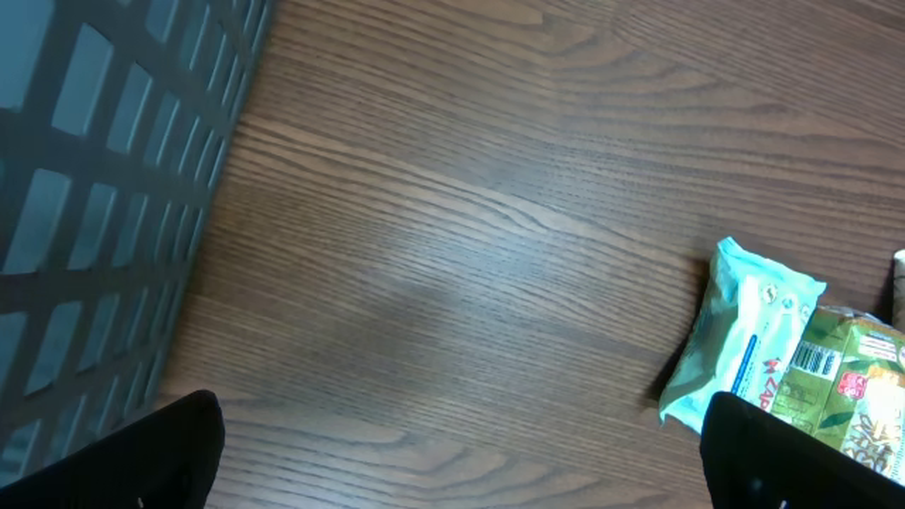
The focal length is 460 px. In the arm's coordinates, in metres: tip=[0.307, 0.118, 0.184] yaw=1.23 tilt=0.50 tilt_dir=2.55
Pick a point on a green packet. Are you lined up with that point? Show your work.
Green packet: at (840, 398)
Going straight down, the gripper lands at: (411, 317)
Error right in the image ≈ 0.273 m
Error up in the image ≈ -0.051 m
Image right, in the arm's axes = (cos(yaw), sin(yaw)) = (cos(1.23), sin(1.23)) = (0.334, 0.942)
Image up, in the arm's axes = (-sin(yaw), cos(yaw)) = (-0.942, 0.334)
Move = error right * image right + error up * image up = 0.273 * (0.334, 0.942) + (-0.051) * (-0.942, 0.334) = (0.139, 0.240) m
Target = tip + move = (0.307, 0.118) + (0.139, 0.240) = (0.446, 0.358) m
Distance to move = sqrt(0.139^2 + 0.240^2) = 0.277 m
Lined up (within 0.02 m)? 0.277 >= 0.02, so no
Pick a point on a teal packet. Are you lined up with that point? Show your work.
Teal packet: at (761, 296)
Going straight down, the gripper lands at: (411, 317)
Error right in the image ≈ 0.213 m
Error up in the image ≈ 0.015 m
Image right, in the arm's axes = (cos(yaw), sin(yaw)) = (cos(1.23), sin(1.23)) = (0.334, 0.942)
Image up, in the arm's axes = (-sin(yaw), cos(yaw)) = (-0.942, 0.334)
Move = error right * image right + error up * image up = 0.213 * (0.334, 0.942) + 0.015 * (-0.942, 0.334) = (0.057, 0.206) m
Target = tip + move = (0.307, 0.118) + (0.057, 0.206) = (0.364, 0.324) m
Distance to move = sqrt(0.057^2 + 0.206^2) = 0.214 m
Lined up (within 0.02 m)? 0.214 >= 0.02, so no
